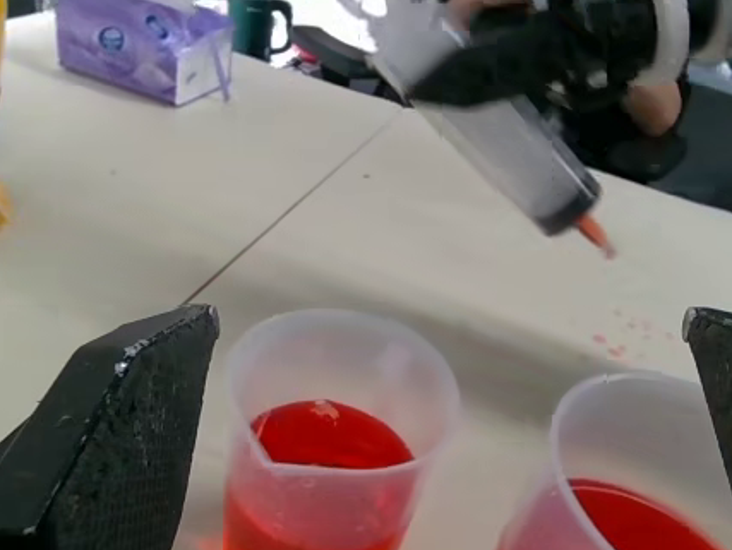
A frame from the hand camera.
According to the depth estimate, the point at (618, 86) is 11.7in from the camera.
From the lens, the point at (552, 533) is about 6.8in away.
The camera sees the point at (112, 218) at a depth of 16.7in.
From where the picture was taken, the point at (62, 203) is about 16.8in away.
